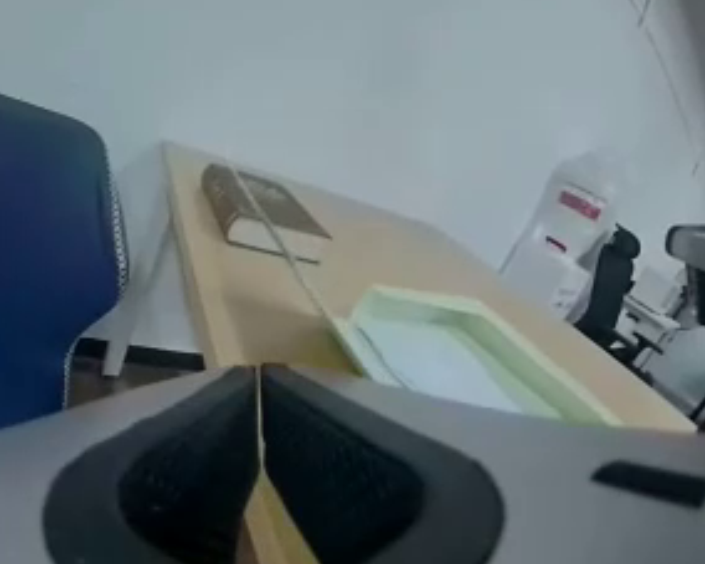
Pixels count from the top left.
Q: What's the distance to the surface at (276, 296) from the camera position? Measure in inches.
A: 17.2in.
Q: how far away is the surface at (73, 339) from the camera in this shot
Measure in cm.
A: 48.3cm.
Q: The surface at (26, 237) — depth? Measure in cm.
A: 37.6cm.
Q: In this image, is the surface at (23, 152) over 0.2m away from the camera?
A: Yep.
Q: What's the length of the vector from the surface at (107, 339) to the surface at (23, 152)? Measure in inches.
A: 31.0in.
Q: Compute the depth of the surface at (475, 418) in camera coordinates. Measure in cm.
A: 9.0cm.
